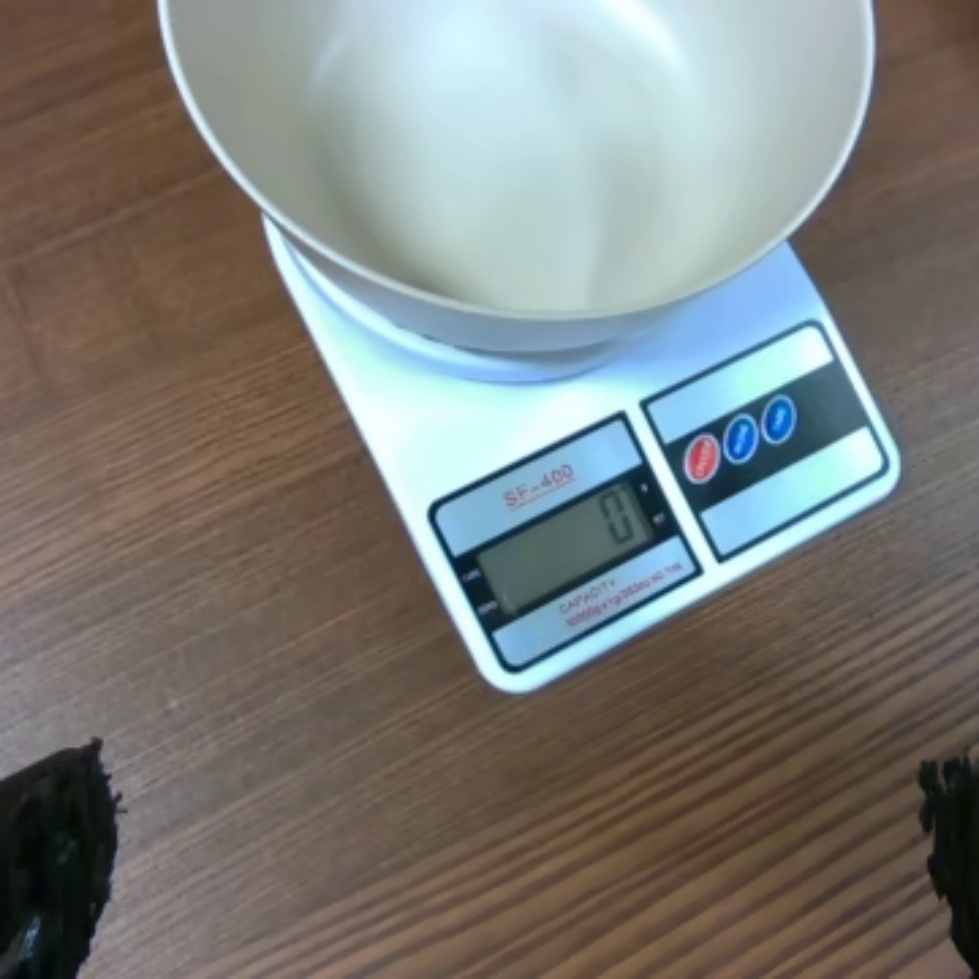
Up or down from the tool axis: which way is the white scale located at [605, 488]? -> You'd move down.
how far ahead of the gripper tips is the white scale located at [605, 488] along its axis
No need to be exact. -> About 17 centimetres, forward only.
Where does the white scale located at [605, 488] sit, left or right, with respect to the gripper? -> right
